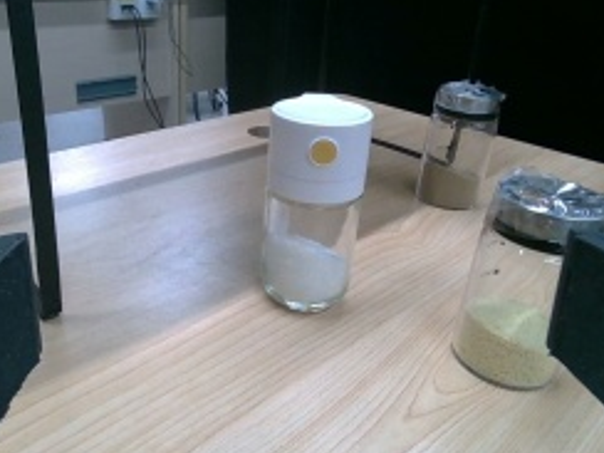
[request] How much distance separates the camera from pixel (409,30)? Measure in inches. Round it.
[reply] 59 in
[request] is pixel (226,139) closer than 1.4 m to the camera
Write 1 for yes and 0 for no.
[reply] 1
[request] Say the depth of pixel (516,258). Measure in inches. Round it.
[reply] 12 in
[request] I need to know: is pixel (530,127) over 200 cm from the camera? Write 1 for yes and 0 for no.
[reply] 0
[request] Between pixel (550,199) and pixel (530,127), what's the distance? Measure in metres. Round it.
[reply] 1.11 m
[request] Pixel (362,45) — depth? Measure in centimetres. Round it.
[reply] 162 cm
